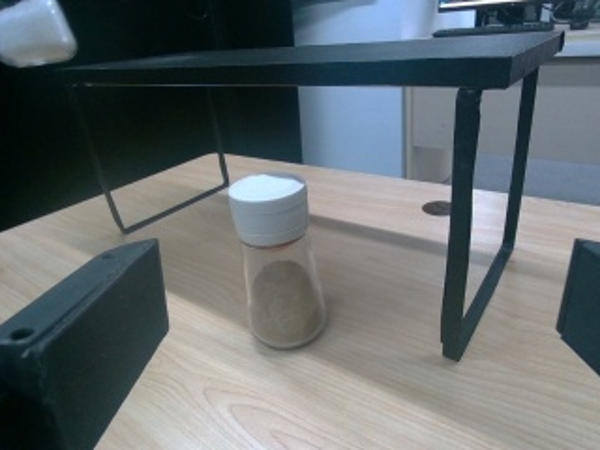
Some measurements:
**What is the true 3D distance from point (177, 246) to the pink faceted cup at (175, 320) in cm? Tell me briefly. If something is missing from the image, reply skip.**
skip

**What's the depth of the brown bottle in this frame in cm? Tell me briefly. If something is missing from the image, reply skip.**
Depth: 36.1 centimetres.

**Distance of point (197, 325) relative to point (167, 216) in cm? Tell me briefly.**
Roughly 37.6 centimetres.

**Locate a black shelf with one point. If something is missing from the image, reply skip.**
(323, 60)

